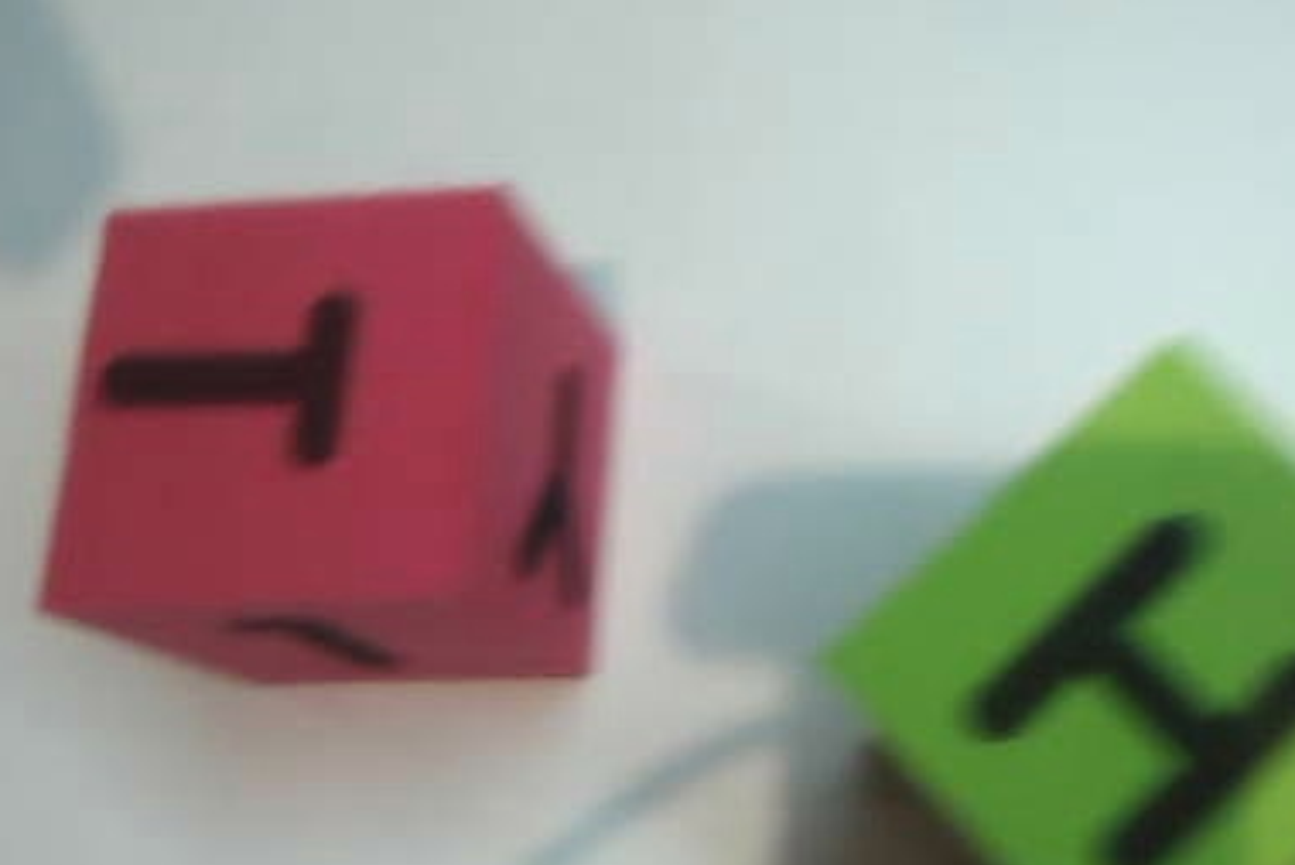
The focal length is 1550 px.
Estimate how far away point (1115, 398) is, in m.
0.167
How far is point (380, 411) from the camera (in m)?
0.179
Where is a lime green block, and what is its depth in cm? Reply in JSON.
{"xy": [1166, 671], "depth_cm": 15.9}
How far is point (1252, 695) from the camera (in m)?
0.157
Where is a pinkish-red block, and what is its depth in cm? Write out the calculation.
Location: (339, 476)
Edges: (70, 434), (606, 434)
Apparent size = 606 - 70 = 536 px
True size ≈ 6.7 cm
Distance from the camera = focal length * true size / apparent size = 1550 * 6.7 / 536 = 19.4 cm
